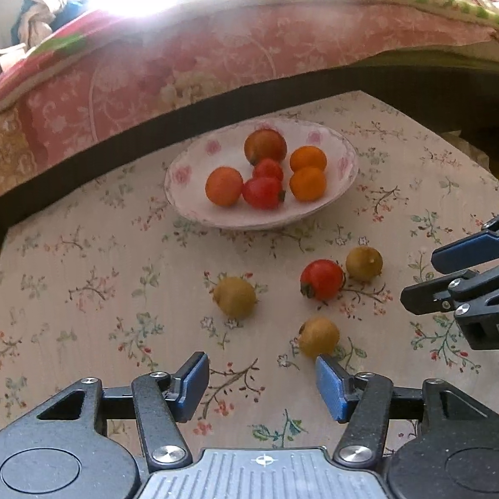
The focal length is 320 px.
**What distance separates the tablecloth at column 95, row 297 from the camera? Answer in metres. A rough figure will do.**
The camera is 0.25 metres from the tablecloth at column 95, row 297.

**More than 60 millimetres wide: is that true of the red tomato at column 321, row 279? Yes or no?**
No

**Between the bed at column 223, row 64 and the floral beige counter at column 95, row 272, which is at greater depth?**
The bed is further.

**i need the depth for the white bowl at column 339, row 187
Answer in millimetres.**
The camera is 254 millimetres from the white bowl at column 339, row 187.

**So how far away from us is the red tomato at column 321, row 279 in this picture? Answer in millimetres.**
It's 205 millimetres away.

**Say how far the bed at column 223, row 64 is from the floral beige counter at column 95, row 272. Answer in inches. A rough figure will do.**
Just about 12 inches.

